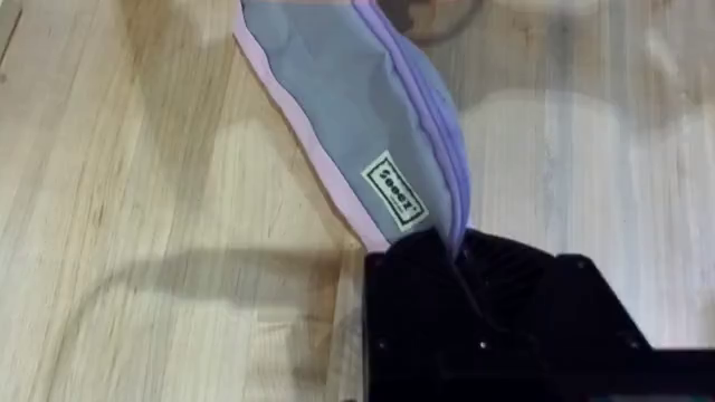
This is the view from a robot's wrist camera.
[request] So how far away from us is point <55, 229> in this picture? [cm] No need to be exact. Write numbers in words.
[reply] twenty-four centimetres
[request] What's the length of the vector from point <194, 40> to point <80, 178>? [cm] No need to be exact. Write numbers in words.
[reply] eleven centimetres
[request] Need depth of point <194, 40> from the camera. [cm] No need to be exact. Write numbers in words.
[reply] twenty-seven centimetres
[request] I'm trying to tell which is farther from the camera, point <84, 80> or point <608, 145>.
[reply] point <608, 145>
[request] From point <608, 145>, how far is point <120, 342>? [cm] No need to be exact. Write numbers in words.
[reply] thirty-six centimetres
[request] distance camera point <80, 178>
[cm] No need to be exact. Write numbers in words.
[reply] twenty-four centimetres
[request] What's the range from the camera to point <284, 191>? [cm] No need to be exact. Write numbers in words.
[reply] twenty-six centimetres
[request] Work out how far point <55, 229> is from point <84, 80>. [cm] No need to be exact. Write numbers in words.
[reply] nine centimetres
